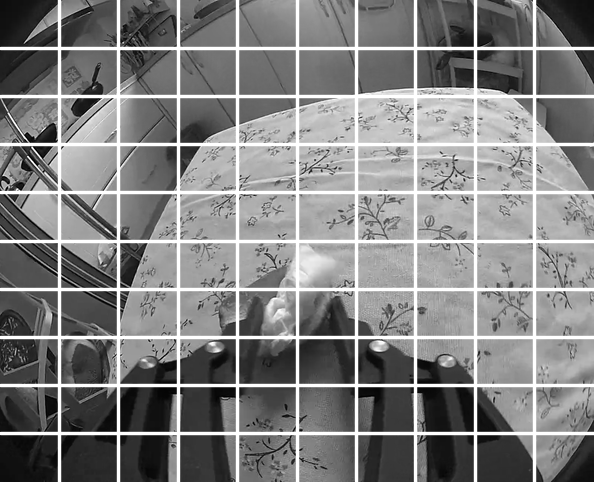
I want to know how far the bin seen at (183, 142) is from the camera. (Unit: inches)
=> 40.7 inches
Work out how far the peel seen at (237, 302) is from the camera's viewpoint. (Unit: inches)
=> 5.0 inches
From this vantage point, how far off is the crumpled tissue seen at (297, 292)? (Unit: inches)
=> 4.0 inches
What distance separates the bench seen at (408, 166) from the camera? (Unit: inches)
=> 6.2 inches
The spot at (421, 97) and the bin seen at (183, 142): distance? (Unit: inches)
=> 47.1 inches
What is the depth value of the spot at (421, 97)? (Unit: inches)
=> 7.9 inches
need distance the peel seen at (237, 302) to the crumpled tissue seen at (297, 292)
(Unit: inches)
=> 1.8 inches
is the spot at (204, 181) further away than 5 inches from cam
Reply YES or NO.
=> YES
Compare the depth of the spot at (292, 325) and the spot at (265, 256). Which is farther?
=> the spot at (265, 256)
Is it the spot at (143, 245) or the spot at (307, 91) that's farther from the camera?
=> the spot at (307, 91)
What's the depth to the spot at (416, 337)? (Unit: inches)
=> 3.9 inches
